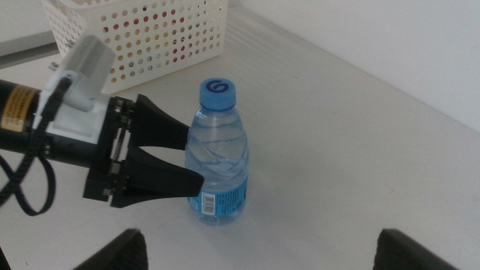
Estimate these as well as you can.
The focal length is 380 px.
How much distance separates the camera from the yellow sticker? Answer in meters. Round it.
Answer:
0.28 m
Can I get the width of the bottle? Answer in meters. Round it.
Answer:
0.06 m
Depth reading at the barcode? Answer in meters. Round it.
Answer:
0.38 m
